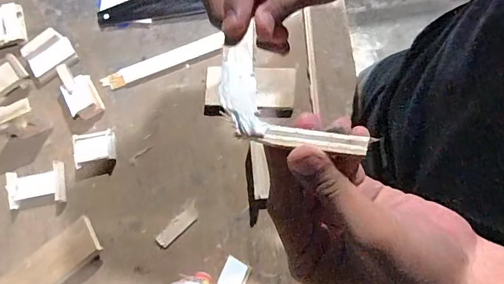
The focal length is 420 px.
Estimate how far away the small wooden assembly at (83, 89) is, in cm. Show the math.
Opposite edges: (63, 64), (90, 119)
Real size ≈ 10.6 cm
Size in pixels = √((90 − 63)² + (119 − 64)²) = 61 px
Depth = focal length × real size ÷ size in pixels = 420 × 10.6 ÷ 61 = 73.0 cm
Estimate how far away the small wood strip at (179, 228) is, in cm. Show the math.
Opposite edges: (157, 246), (196, 208)
Real size ≈ 9.0 cm
Size in pixels = √((196 − 157)² + (246 − 208)²) = 54 px
Depth = focal length × real size ÷ size in pixels = 420 × 9.0 ÷ 54 = 70.0 cm
